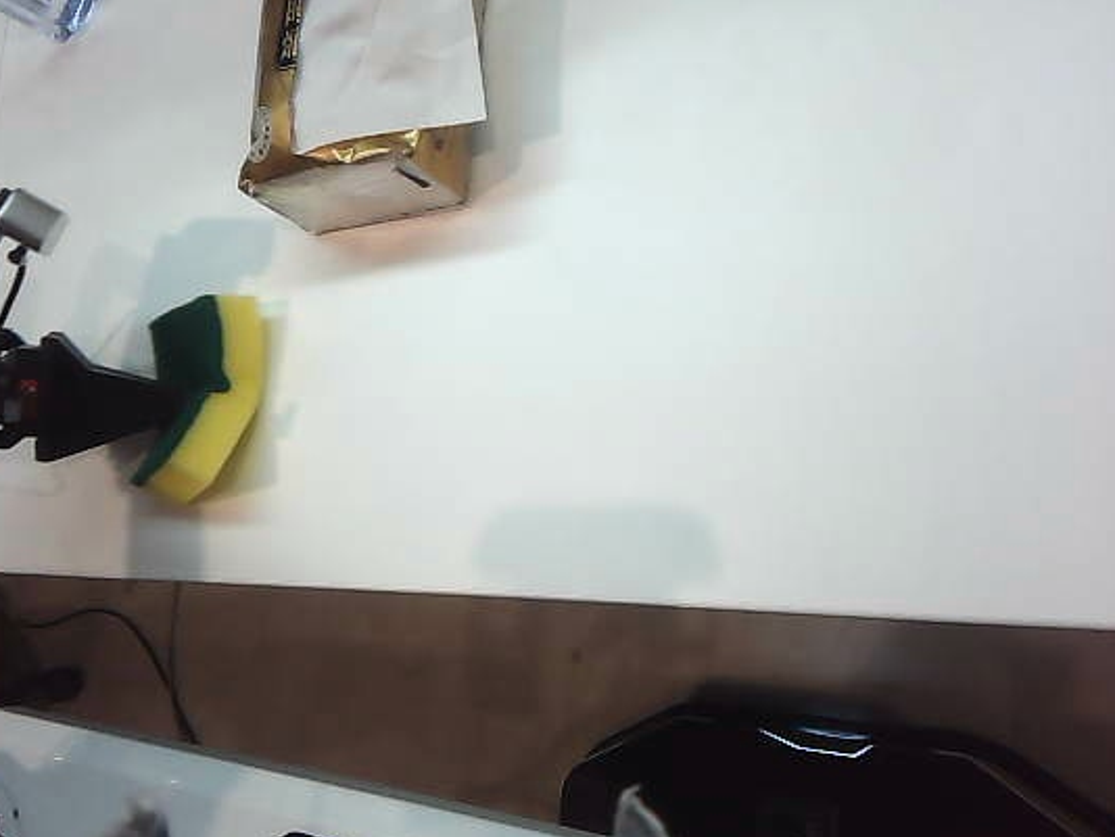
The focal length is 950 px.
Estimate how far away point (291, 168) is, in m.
0.42
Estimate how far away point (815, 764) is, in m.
0.94
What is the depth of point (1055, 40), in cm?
30.3
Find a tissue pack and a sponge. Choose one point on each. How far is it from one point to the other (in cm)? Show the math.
Tissue pack: at (399, 174), depth ≈ 40.9 cm
Sponge: at (205, 341), depth ≈ 49.4 cm
Difference across the image ≈ 12.5 cm
Depth difference = 49.4 - 40.9 = 8.5 cm
Total distance = √(difference across the image² + depth difference²) = √(12.5² + 8.5²) = 15.1 cm
